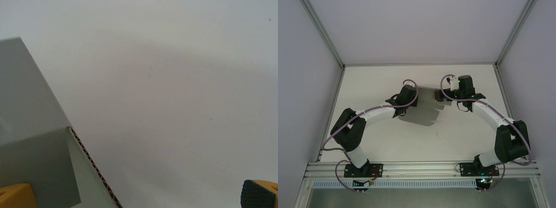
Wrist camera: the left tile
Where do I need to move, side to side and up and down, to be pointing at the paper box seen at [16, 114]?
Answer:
Move 5.7 cm to the left and 3.2 cm up to align with the paper box seen at [16, 114].
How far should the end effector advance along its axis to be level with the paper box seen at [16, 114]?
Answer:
Something like 1.5 cm.
